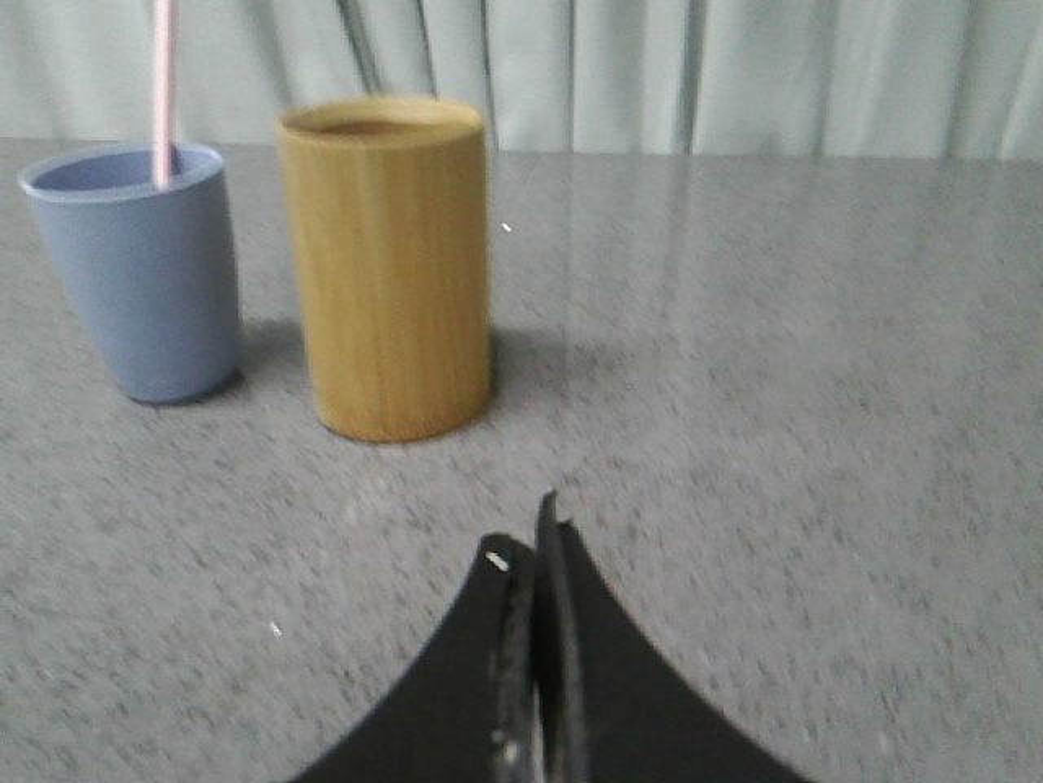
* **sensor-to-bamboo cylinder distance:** 28.0 centimeters
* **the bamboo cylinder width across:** 7.5 centimeters
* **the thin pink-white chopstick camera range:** 36.7 centimeters
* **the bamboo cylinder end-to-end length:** 14.6 centimeters
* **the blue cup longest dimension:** 11.8 centimeters
